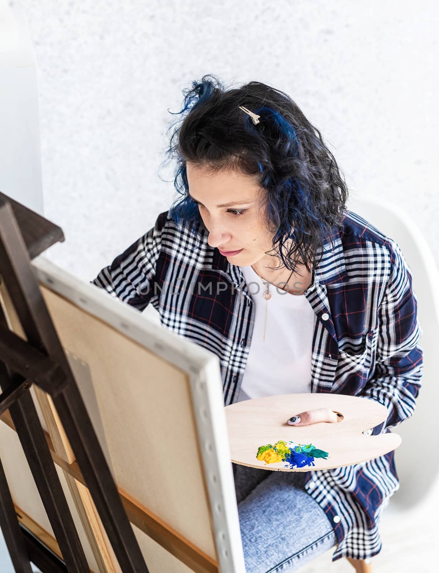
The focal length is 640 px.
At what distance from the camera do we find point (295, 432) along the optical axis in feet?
3.91

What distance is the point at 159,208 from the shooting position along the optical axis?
2.58 meters

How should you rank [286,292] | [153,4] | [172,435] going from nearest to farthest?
[172,435], [286,292], [153,4]

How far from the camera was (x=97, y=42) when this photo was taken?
2396 millimetres

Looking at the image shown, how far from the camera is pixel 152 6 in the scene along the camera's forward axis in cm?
239

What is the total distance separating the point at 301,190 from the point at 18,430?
2.14ft

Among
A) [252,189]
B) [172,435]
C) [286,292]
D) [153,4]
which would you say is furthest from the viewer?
[153,4]

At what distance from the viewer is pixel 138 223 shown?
8.46 ft

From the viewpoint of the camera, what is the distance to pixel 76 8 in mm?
2328

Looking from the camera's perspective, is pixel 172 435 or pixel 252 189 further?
pixel 252 189

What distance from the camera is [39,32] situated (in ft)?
7.62

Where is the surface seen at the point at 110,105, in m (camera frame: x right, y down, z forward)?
(-0.43, -0.71, 2.49)

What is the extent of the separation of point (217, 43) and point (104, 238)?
883 millimetres

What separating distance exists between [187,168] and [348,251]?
372 mm

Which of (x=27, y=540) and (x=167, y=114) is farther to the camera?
(x=167, y=114)

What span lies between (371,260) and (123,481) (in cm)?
66

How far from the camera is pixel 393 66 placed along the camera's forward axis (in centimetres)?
256

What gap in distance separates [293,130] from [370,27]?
1627 millimetres

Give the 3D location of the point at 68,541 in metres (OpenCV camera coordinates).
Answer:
(-0.24, 0.41, 1.01)

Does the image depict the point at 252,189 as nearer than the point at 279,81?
Yes

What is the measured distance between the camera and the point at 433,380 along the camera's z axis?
1.47m

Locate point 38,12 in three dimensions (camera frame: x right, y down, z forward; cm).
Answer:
(-65, -99, 229)

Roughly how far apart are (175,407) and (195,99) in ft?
2.51
